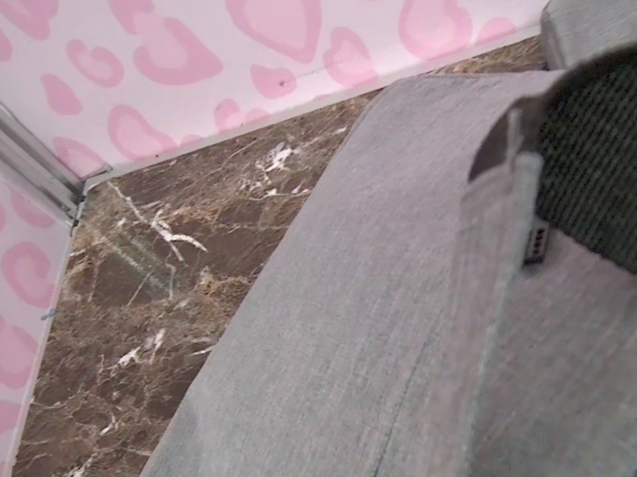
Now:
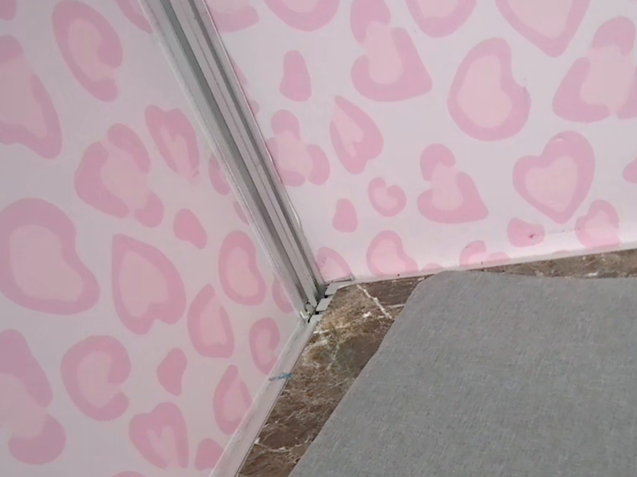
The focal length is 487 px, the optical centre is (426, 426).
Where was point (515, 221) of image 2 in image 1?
[257, 69]
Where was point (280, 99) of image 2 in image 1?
out of view
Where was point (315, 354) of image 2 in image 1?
[74, 283]
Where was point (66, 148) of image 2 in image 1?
out of view
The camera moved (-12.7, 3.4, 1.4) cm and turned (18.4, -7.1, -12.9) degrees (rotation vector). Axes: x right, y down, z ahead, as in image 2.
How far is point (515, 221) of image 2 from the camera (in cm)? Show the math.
In image 1: (257, 69)
Lens distortion: small, but non-square pixels can throw off triangulation
Depth by eye ≈ 49.0 cm
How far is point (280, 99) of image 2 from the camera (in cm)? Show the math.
In image 1: out of view, so can't triangulate
Depth by eye ≈ 46.2 cm
